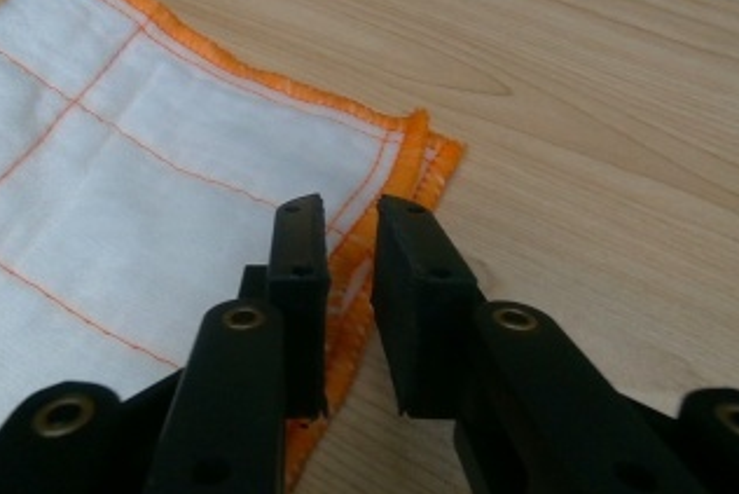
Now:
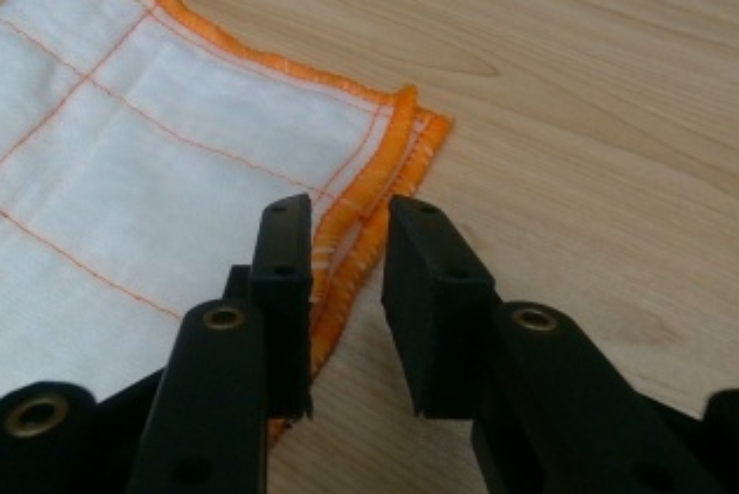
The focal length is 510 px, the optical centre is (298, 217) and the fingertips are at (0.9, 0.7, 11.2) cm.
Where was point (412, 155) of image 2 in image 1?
[423, 185]
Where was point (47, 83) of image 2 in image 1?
[33, 109]
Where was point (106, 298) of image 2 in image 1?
[101, 348]
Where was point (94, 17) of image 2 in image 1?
[82, 35]
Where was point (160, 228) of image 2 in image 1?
[157, 269]
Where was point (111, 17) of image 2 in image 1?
[100, 35]
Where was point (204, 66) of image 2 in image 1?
[201, 88]
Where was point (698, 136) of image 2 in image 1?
[720, 161]
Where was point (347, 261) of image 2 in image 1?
[356, 303]
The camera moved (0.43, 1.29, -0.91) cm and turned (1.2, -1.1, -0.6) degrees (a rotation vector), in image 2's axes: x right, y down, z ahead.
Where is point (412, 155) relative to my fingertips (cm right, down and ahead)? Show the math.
Same point in image 1: (423, 185)
Lens distortion: small
With the camera's turn undone = (423, 185) rotated by (-1.2, 1.1, 0.6) degrees = (434, 197)
Shift in y = 197 - 155 = 42 px
Pixels from centre = 197 - 217 = -20 px
Depth = (focal length * move down - pixels from centre * move ahead) / shift = (510 * 1.29 - (-20) * (-0.91)) / 42 = (657.9 - 18.2) / 42 = 639.7 / 42 = 15.2 cm
Right of the camera = (x - centre x) * depth / focal length = (412 - 298) * 15.2 / 510 = 3.4 cm
Down from the camera = (y - centre y) * depth / focal length = (155 - 217) * 15.2 / 510 = -1.8 cm
Offset = (right, down, depth) - fingertips = (3.4, -1.8, 15.2) - (0.9, 0.7, 11.2) = (2.5, -2.5, 4.0) cm
Between the fingers? no
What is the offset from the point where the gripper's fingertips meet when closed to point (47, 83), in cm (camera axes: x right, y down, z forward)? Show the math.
Same point in image 1: (33, 109)
Lens distortion: small
With the camera's turn undone = (33, 109) rotated by (-1.2, 1.1, 0.6) degrees = (47, 118)
Shift in y = 118 - 83 = 35 px
Pixels from centre = 118 - 217 = -99 px
Depth = (focal length * move down - pixels from centre * move ahead) / shift = (510 * 1.29 - (-99) * (-0.91)) / 35 = (657.9 - 90.09) / 35 = 567.81 / 35 = 16.2 cm
Right of the camera = (x - centre x) * depth / focal length = (47 - 298) * 16.2 / 510 = -8.0 cm
Down from the camera = (y - centre y) * depth / focal length = (83 - 217) * 16.2 / 510 = -4.3 cm
Offset = (right, down, depth) - fingertips = (-8.0, -4.3, 16.2) - (0.9, 0.7, 11.2) = (-8.9, -5.0, 5.0) cm
Between the fingers? no
